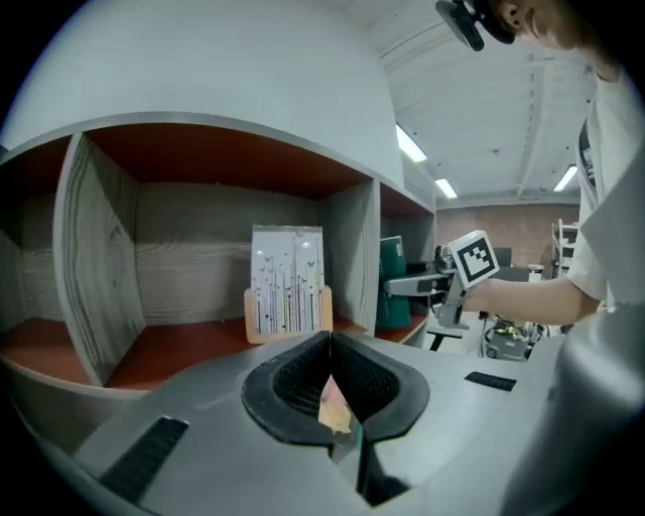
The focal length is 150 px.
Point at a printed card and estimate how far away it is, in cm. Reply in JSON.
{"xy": [287, 291], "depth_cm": 17.8}
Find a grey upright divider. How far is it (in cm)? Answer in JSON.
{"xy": [353, 258], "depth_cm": 21.9}
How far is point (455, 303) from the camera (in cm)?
20.3
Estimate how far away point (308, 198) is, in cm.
27.0
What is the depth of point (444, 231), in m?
4.17
